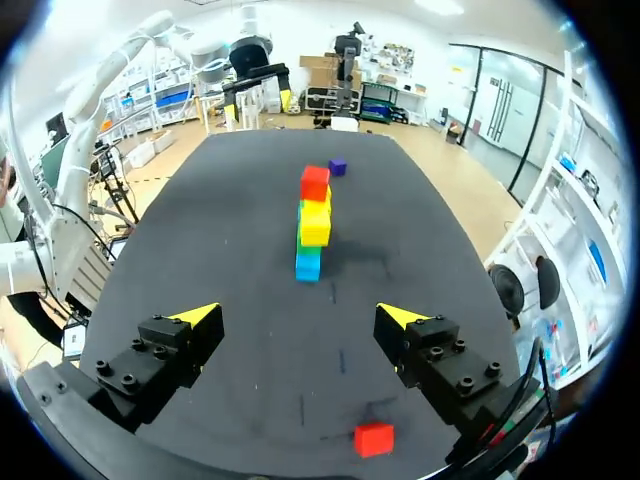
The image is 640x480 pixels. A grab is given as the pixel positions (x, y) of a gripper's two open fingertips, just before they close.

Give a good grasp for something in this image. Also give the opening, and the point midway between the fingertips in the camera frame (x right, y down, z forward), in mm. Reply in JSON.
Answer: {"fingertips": [[290, 203], [337, 207]], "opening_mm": 54, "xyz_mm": [9, -32, 242]}

